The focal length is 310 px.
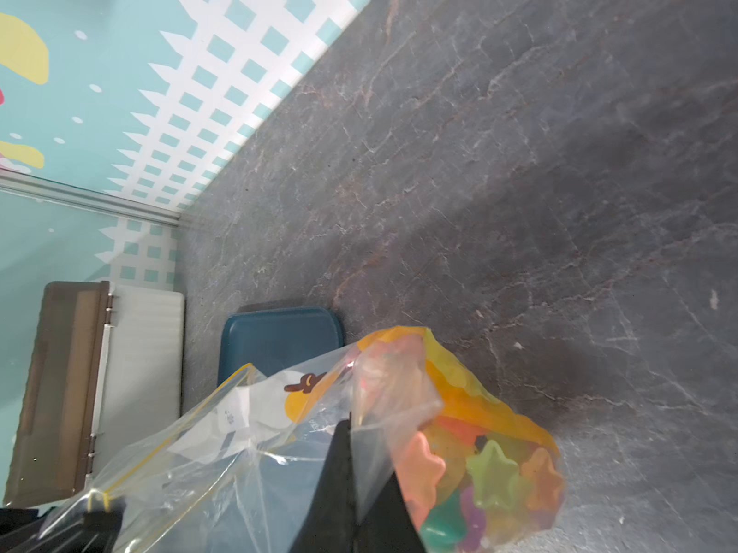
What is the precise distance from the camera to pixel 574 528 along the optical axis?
0.565 ft

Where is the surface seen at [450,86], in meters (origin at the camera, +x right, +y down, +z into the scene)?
(0.067, -0.148, 0.257)

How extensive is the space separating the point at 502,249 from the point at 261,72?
457 millimetres

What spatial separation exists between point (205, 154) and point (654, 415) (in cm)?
73.4

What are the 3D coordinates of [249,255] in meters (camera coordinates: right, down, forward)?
(-0.187, -0.032, 0.475)

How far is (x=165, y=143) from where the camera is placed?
0.58m

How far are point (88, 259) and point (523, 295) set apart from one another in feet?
2.96

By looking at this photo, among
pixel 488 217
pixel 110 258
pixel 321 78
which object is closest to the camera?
pixel 488 217

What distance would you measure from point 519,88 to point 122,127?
657 millimetres

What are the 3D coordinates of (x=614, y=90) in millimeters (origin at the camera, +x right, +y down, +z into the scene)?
(140, -99, 182)

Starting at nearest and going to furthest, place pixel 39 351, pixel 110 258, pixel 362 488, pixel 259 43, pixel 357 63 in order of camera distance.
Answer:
pixel 362 488 < pixel 357 63 < pixel 259 43 < pixel 39 351 < pixel 110 258

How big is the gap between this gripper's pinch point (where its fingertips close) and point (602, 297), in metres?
0.16

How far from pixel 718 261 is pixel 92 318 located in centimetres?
75.7

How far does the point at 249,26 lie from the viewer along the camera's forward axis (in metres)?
0.40

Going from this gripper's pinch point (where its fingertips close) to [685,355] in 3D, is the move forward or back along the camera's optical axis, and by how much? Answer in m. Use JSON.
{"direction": "forward", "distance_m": 0.056}

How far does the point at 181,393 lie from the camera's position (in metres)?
0.60

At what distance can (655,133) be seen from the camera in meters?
0.17

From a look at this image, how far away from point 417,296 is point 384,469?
187 millimetres

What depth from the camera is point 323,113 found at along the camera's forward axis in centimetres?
38.2

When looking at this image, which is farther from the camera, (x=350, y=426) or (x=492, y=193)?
(x=492, y=193)

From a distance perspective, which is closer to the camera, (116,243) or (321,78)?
(321,78)

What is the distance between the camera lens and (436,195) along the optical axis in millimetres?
255

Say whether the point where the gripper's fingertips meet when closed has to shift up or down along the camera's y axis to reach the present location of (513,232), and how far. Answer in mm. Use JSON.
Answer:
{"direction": "up", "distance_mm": 76}

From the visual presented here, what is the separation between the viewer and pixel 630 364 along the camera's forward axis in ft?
0.54

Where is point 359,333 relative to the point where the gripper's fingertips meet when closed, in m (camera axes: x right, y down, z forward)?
(-0.005, 0.001, 0.198)

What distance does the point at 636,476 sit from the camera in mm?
158

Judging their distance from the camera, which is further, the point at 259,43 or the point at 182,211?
the point at 182,211
